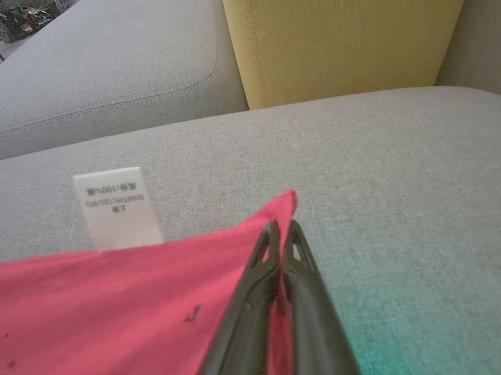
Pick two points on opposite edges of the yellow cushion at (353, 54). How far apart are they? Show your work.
True size: about 30.1 cm
Endpoints: (235, 54), (443, 54)
Size in the image = 443 - 235 = 208 px
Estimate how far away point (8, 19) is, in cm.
200.7
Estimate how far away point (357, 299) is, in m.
0.13
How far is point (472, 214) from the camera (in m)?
0.15
